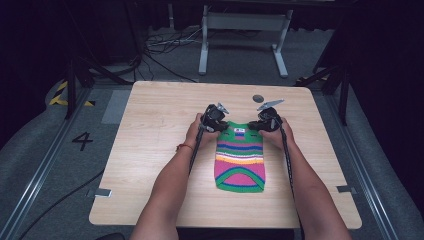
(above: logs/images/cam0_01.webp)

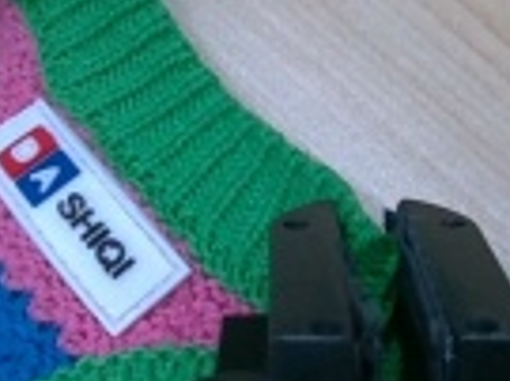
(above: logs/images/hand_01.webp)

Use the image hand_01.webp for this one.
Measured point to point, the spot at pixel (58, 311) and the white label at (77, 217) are 1.4 centimeters apart.
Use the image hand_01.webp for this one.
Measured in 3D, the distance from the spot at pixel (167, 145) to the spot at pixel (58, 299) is 2.7 centimeters.
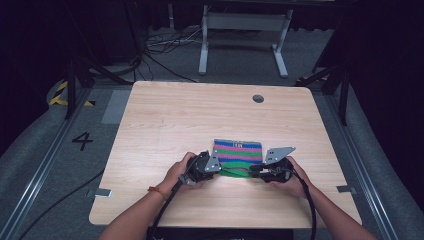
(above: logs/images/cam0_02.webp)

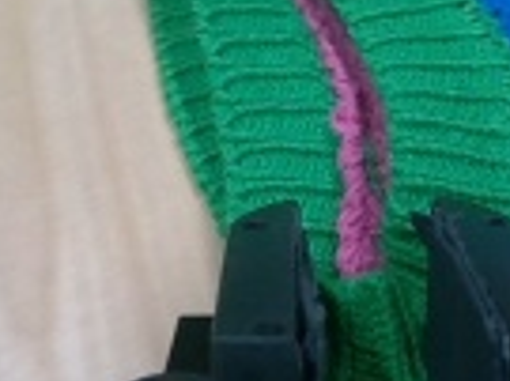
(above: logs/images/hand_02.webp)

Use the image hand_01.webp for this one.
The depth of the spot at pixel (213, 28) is 14.5 centimeters.
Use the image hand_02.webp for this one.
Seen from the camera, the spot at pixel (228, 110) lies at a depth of 11.7 centimeters.
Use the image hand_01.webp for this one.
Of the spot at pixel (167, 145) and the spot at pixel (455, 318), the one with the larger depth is the spot at pixel (167, 145).
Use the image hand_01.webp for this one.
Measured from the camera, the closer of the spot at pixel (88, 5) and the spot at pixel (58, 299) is the spot at pixel (58, 299).
